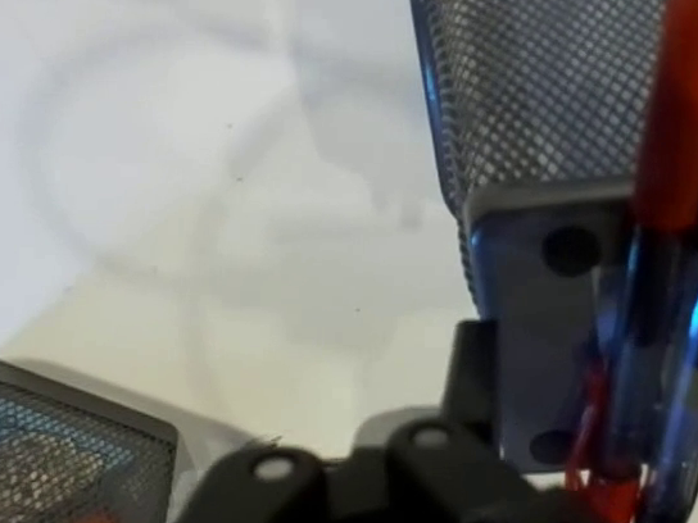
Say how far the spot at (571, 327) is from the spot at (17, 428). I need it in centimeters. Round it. 22 cm
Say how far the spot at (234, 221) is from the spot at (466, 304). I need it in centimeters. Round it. 8 cm
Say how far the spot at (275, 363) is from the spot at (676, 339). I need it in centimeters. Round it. 20 cm
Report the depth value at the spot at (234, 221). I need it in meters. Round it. 0.29 m
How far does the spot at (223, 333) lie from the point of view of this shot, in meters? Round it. 0.32 m
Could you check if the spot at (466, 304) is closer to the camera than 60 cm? yes
